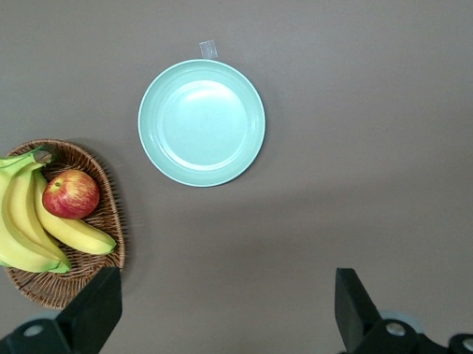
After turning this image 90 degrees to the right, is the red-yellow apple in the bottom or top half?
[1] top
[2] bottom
1
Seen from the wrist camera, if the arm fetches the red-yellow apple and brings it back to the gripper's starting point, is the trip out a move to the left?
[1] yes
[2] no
1
